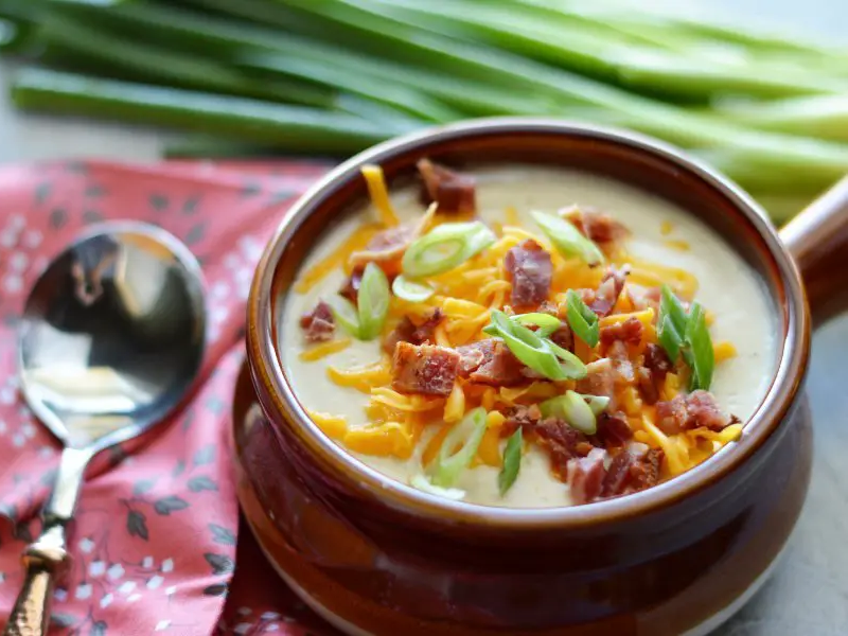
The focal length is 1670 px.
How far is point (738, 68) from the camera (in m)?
0.46
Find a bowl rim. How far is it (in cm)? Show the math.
Position in the image: (527, 515)
Edges: (247, 337), (807, 346)
Size in pixels = √((807 − 247)² + (346 − 337)²) = 560 px
True size ≈ 11.0 cm
Depth = focal length × true size ÷ size in pixels = 1670 × 11.0 ÷ 560 = 32.8 cm
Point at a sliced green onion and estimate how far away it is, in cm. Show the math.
Position in the image: (535, 349)
Edges: (490, 319), (584, 376)
Size in pixels = √((584 − 490)² + (376 − 319)²) = 110 px
True size ≈ 2.2 cm
Depth = focal length × true size ÷ size in pixels = 1670 × 2.2 ÷ 110 = 33.4 cm
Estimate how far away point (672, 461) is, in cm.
32.1
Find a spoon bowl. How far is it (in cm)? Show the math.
Position in the image: (111, 335)
Edges: (67, 445), (156, 229)
Size in pixels = √((156 − 67)² + (445 − 229)²) = 234 px
True size ≈ 5.6 cm
Depth = focal length × true size ÷ size in pixels = 1670 × 5.6 ÷ 234 = 40.0 cm
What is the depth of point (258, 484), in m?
0.35
